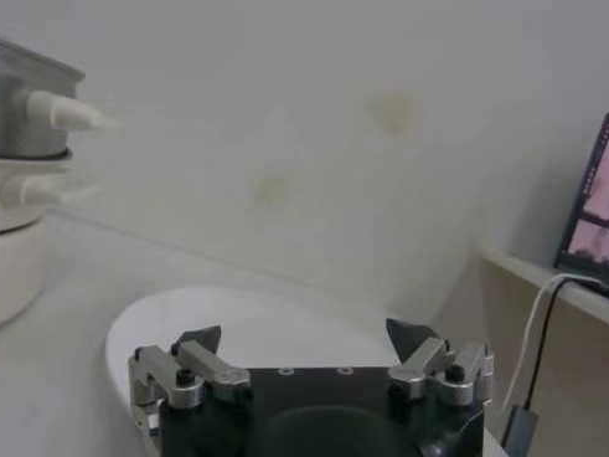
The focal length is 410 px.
- the surface at column 150, row 145 depth estimate: 26.0 in
- the surface at column 325, row 111 distance from viewpoint: 26.9 in
- the surface at column 318, row 395 z-depth: 6.0 in
- the surface at column 150, row 145 ↔ the surface at column 473, row 58 distance: 21.9 in
- point-to-point distance the surface at column 318, row 395–the surface at column 5, row 127: 10.7 in
- farther target (the surface at column 94, row 317, the surface at column 473, row 58): The surface at column 473, row 58
